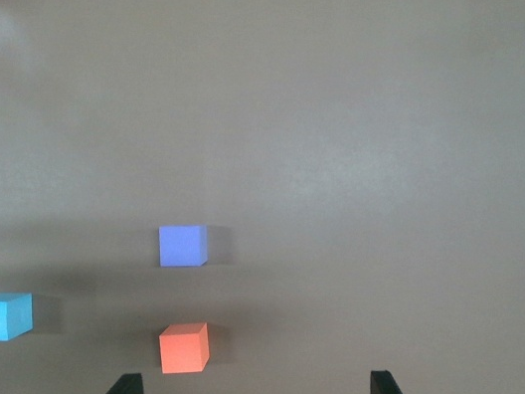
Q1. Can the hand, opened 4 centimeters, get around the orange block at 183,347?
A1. no

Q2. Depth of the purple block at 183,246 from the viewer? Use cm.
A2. 57.4 centimeters

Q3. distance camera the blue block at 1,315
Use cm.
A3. 58.4 centimeters

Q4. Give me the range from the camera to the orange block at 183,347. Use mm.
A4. 589 millimeters

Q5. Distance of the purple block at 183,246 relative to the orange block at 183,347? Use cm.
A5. 15.7 centimeters

